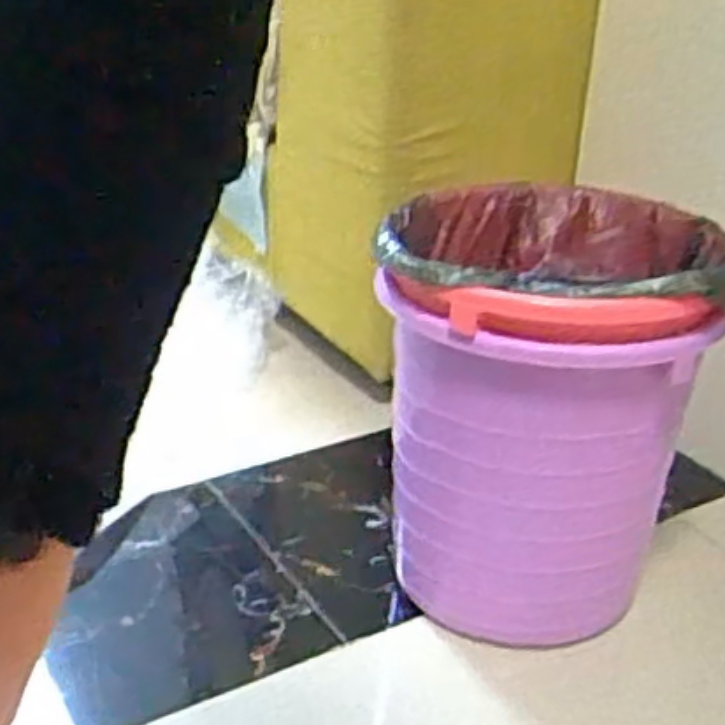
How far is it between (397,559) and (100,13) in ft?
2.17

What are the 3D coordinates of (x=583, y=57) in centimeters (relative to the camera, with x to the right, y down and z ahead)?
(21.6, -29.8, 103.9)

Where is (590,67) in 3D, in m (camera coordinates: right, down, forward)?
(0.227, -0.292, 1.056)

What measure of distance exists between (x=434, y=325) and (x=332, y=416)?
0.49 metres

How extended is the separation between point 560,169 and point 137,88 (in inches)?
35.07

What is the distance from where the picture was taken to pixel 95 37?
0.25 metres

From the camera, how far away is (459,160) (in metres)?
1.00

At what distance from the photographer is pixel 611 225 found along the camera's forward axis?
2.656ft

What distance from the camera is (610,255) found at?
0.79 m

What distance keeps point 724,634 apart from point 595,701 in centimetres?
13.5

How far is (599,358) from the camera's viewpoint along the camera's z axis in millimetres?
684

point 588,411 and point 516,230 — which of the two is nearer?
point 588,411

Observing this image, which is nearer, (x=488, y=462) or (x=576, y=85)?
(x=488, y=462)

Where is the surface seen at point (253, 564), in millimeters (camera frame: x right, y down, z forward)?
(-94, 174, 887)

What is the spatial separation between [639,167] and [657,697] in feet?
1.69

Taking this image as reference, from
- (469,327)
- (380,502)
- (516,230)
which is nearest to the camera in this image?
(469,327)

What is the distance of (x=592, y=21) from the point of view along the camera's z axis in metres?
1.01

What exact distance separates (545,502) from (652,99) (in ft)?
1.65

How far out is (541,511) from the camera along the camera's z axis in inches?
28.70

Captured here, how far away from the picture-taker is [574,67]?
1047 mm

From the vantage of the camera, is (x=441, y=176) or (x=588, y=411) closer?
(x=588, y=411)

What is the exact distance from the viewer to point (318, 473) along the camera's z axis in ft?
3.26

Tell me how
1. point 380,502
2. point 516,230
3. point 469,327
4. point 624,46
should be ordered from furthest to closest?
point 624,46 → point 380,502 → point 516,230 → point 469,327
